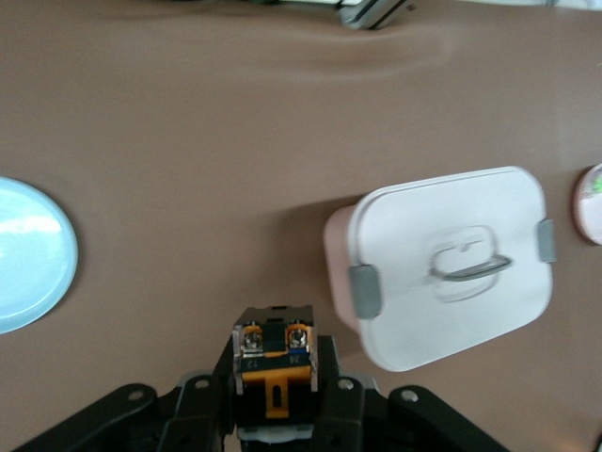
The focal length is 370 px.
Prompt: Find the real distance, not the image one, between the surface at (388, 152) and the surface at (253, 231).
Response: 0.270 m

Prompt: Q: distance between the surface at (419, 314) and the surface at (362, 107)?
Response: 0.342 m

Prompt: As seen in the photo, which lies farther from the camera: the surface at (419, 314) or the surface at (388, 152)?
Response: the surface at (388, 152)

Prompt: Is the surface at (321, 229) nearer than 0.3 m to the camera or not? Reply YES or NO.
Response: NO

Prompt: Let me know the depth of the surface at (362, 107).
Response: 0.603 m

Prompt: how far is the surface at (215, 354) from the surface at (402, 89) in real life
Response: 0.528 m

